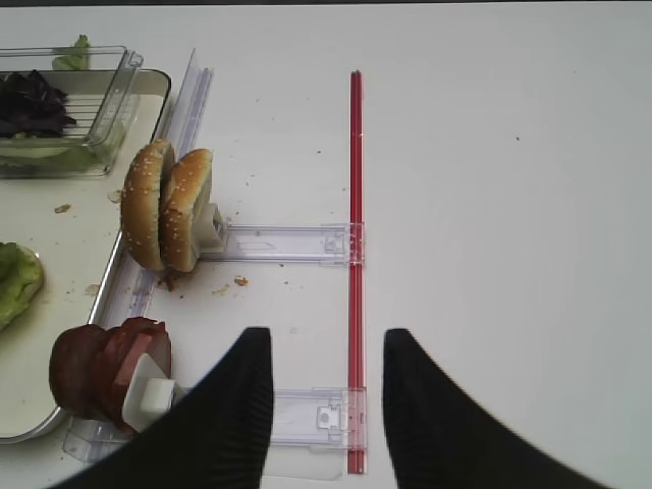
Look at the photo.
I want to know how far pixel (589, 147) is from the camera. Around 45.9 centimeters.
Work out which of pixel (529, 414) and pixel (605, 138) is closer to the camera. Pixel (529, 414) is closer to the camera.
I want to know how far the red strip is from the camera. It's about 42.2 centimeters away.
